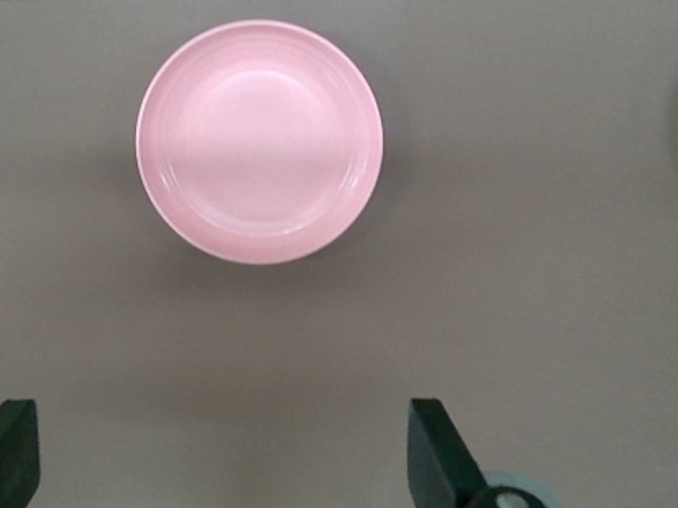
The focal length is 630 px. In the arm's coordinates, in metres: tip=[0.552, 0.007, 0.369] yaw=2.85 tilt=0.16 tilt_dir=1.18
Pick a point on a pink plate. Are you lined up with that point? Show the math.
Pink plate: pixel (257, 124)
Spot straight below the gripper: (259, 139)
Error right in the image ≈ -0.002 m
Error up in the image ≈ 0.012 m
Image right, in the arm's axes = (cos(yaw), sin(yaw)) = (cos(2.85), sin(2.85)) = (-0.958, 0.287)
Image up, in the arm's axes = (-sin(yaw), cos(yaw)) = (-0.287, -0.958)
Move = error right · image right + error up · image up = -0.002 · (-0.958, 0.287) + 0.012 · (-0.287, -0.958) = (-0.002, -0.012) m
Target = tip + move = (0.552, 0.007) + (-0.002, -0.012) = (0.550, -0.005) m
Length of the move = √((-0.002)² + (-0.012)²) = 0.012 m
Lined up (within 0.02 m)? 0.012 < 0.02, so yes
